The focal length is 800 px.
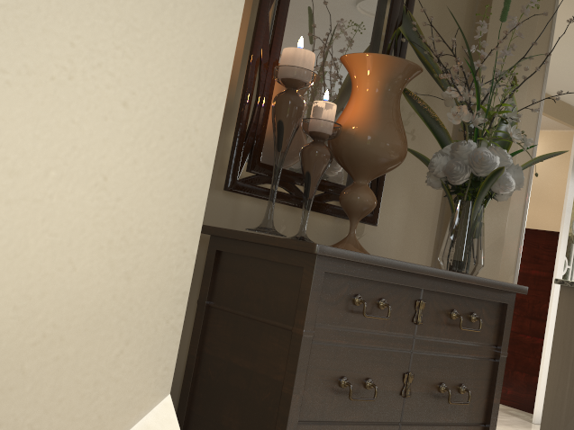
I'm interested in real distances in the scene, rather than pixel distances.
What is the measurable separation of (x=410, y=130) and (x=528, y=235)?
12.0ft

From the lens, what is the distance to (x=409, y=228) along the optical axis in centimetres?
264

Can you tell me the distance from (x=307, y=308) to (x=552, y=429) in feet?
5.59

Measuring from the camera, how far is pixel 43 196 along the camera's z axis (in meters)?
0.43

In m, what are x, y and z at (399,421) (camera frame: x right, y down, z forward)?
(0.27, 0.49, 1.98)

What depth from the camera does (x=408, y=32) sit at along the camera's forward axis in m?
2.47

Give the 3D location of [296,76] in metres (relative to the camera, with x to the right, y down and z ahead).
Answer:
(0.02, -0.34, 1.93)

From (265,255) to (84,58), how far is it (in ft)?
4.67

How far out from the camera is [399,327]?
1951 mm

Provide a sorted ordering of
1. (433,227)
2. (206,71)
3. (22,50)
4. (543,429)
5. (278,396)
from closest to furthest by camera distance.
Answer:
(22,50) < (206,71) < (278,396) < (433,227) < (543,429)

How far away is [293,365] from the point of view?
1.73 meters

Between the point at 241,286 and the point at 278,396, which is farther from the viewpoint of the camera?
the point at 241,286

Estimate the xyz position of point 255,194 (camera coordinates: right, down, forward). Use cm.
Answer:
(-9, -5, 214)

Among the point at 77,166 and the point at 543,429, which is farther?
the point at 543,429

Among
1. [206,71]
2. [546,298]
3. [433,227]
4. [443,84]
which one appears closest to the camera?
[206,71]

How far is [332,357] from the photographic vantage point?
181 cm

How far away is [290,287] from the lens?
1788 mm

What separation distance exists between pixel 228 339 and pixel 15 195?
4.99ft

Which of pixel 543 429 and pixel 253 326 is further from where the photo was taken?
pixel 543 429

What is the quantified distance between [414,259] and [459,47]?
740 mm

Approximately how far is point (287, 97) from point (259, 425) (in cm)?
77

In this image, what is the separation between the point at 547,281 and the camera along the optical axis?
19.1 ft

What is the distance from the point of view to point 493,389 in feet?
7.28
